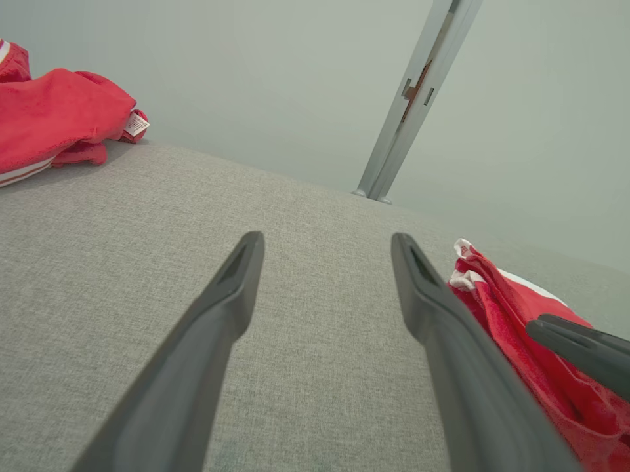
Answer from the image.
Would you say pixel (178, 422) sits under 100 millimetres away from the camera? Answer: Yes.
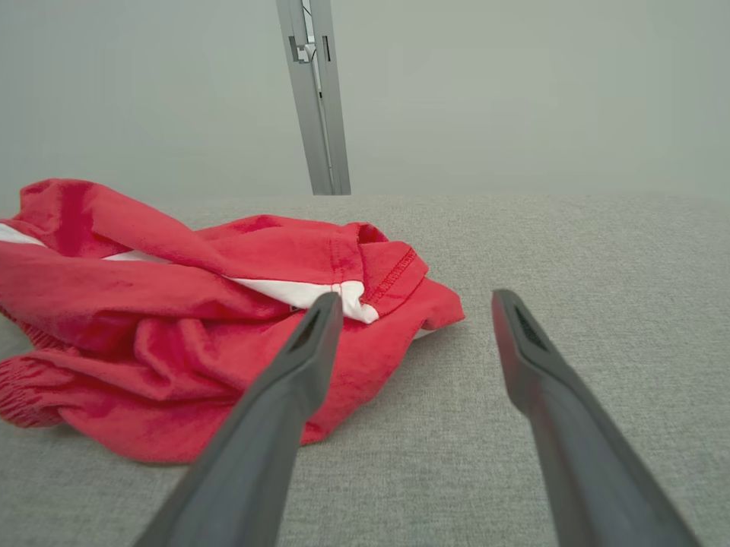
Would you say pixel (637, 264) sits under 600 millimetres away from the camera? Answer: Yes.
